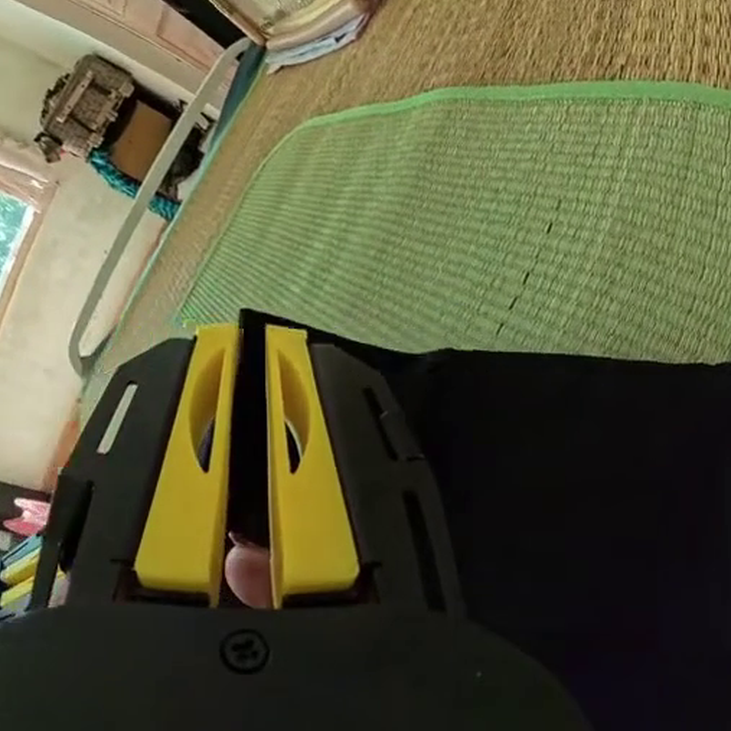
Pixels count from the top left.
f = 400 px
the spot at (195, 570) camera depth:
57mm
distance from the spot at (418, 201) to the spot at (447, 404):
141mm
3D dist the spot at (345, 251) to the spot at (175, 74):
1625mm
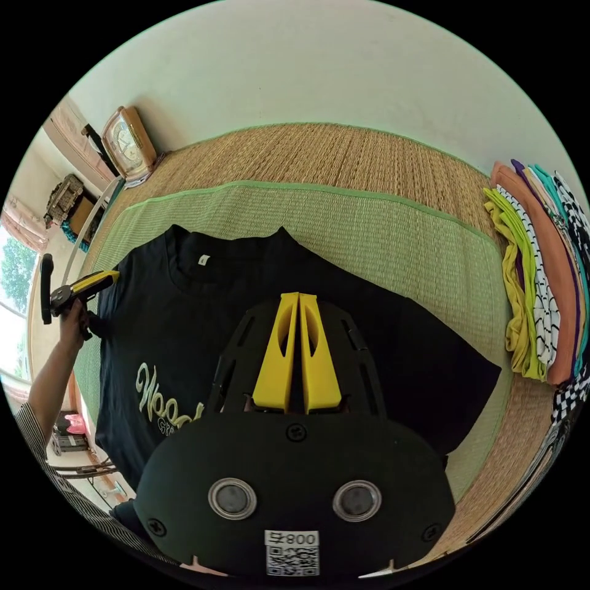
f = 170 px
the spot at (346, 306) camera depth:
159mm
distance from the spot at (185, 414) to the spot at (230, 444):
198mm
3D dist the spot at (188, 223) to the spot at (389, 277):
317mm
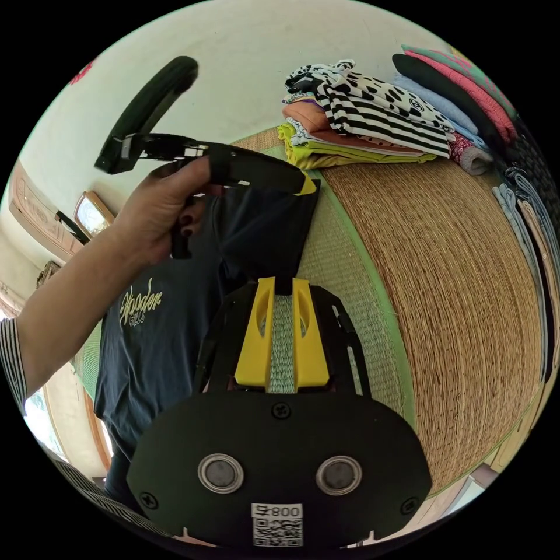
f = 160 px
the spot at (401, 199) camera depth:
190mm
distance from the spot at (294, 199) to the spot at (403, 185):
192mm
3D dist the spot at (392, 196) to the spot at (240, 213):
247mm
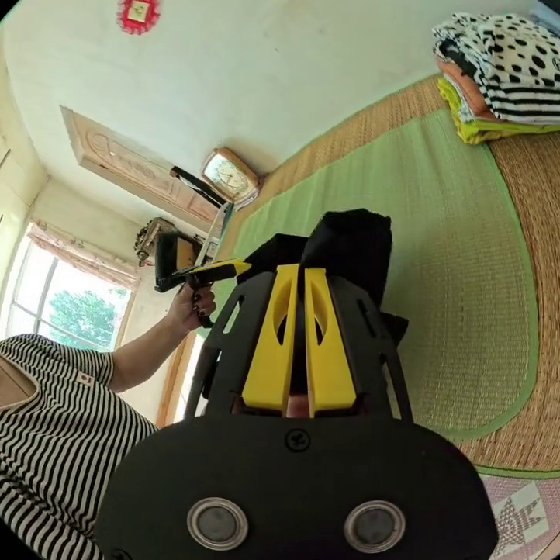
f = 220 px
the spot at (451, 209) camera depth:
291mm
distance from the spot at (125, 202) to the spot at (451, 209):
3011mm
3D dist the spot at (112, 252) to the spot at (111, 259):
107mm
